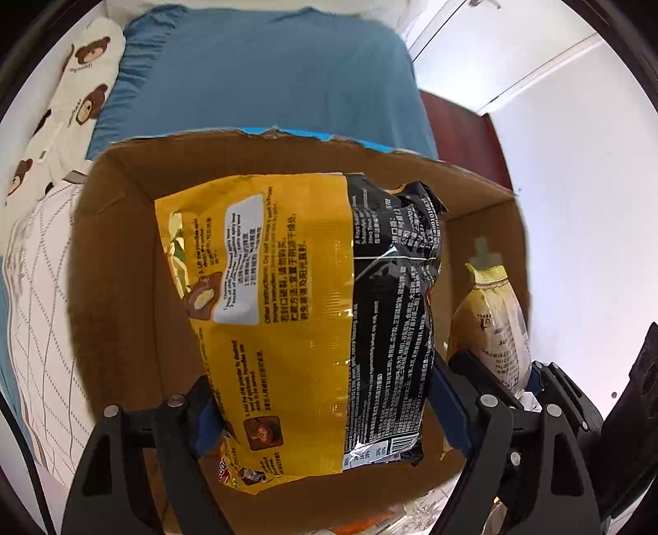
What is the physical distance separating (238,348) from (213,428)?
3.4 centimetres

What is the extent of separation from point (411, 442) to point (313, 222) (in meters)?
0.100

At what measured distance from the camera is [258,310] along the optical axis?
7.5 cm

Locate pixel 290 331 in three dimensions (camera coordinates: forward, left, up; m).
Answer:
(0.076, 0.012, -0.016)

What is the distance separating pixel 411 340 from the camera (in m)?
0.083

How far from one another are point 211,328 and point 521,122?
2.123 metres

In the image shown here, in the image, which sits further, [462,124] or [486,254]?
[462,124]

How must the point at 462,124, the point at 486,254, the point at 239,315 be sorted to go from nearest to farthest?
the point at 239,315, the point at 486,254, the point at 462,124

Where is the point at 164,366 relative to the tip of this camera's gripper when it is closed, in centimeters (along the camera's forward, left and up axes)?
(2.8, 13.0, -3.4)

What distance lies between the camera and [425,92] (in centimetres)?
132.1

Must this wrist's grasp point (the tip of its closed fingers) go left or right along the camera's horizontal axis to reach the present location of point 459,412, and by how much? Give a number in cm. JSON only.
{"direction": "right", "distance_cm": 4.2}

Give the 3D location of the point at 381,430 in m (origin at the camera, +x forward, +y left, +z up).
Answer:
(0.087, -0.020, -0.060)

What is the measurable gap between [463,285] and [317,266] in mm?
217

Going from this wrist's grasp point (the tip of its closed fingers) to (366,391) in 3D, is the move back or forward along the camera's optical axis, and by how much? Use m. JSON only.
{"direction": "back", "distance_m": 0.049}

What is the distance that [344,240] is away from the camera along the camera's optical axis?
7.6 centimetres

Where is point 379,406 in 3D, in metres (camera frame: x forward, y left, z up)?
(0.084, -0.018, -0.047)

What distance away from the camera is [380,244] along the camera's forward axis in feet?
0.258

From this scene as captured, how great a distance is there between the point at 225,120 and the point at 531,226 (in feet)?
6.038

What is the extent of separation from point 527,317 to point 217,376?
0.752 feet

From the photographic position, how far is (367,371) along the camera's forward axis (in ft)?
0.266

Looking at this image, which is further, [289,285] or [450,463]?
[450,463]

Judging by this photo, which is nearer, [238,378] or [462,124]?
[238,378]

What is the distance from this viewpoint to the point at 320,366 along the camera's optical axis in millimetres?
78

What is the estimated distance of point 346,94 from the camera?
0.632m

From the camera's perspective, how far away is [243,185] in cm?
7.9

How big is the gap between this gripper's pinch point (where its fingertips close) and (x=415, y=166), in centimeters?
11.6

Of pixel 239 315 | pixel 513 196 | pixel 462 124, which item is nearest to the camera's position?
pixel 239 315
